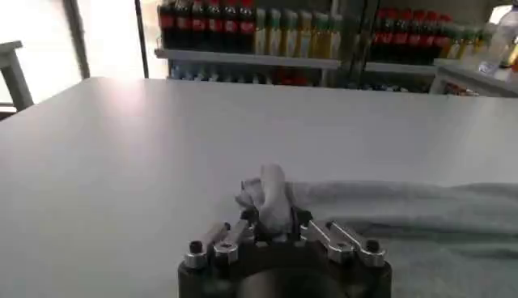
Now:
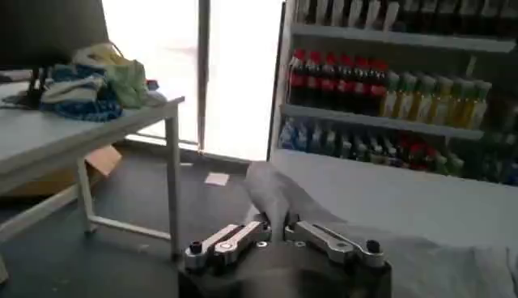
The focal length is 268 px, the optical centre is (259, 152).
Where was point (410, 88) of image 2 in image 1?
[277, 24]
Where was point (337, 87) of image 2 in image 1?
[208, 27]
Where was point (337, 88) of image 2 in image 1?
[209, 28]
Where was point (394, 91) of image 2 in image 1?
[263, 27]
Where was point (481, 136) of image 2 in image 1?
[339, 65]
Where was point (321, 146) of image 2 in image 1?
hidden
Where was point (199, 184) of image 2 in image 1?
hidden
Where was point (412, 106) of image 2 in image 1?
[280, 41]
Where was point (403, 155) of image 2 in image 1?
hidden
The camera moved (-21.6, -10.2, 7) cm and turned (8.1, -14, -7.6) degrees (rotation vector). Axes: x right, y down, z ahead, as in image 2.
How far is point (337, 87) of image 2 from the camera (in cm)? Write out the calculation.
Match in image 1: (208, 27)
Lens distortion: small
Without the rotation = (208, 27) rotated by (-8.1, 14, 7.6) degrees = (288, 70)
Shift in x = 288 - 337 = -49 px
Pixels from centre = 288 - 259 = 29 px
Depth = (focal length · move right - pixels from centre · move ahead) / shift = (268 · (-21.6) - 29 · 7) / (-49) = (-5788.8 - 203) / (-49) = -5991.8 / (-49) = 122.3 cm
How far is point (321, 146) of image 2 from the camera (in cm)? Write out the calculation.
Match in image 1: hidden, so can't triangulate
Depth ≈ 131.9 cm
